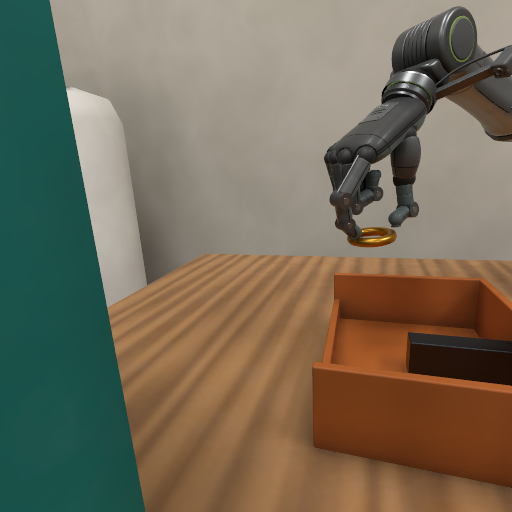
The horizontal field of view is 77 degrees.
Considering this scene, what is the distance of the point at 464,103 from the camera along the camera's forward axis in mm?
461

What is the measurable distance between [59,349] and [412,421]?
27.5 centimetres

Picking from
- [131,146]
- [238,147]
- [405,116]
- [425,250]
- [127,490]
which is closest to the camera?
[127,490]

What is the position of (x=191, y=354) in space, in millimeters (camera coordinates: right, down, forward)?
(-98, 150, 485)

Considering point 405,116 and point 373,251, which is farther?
point 373,251

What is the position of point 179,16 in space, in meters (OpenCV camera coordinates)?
(-0.416, -1.301, 1.729)

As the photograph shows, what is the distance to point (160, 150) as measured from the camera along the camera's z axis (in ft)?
6.452

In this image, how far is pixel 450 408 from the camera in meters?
0.258

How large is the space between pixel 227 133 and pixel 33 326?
183.8 centimetres

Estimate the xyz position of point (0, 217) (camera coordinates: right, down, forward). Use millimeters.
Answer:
(-92, -14, 114)

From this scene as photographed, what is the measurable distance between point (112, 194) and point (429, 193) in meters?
1.528

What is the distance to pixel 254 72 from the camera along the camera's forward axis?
1687 millimetres

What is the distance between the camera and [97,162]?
1.389m

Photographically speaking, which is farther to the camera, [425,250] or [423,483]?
[425,250]

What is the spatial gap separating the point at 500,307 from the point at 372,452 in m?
0.257

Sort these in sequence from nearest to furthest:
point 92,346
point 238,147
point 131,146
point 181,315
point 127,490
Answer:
point 92,346 → point 127,490 → point 181,315 → point 238,147 → point 131,146

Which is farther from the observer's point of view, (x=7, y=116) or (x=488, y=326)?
(x=488, y=326)

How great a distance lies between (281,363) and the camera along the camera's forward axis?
1.472 feet

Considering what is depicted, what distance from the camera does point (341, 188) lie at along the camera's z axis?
1.150 feet

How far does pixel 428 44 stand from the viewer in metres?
0.378

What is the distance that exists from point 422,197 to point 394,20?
32.29 inches

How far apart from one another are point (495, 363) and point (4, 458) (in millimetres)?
438

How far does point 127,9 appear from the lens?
5.918 ft
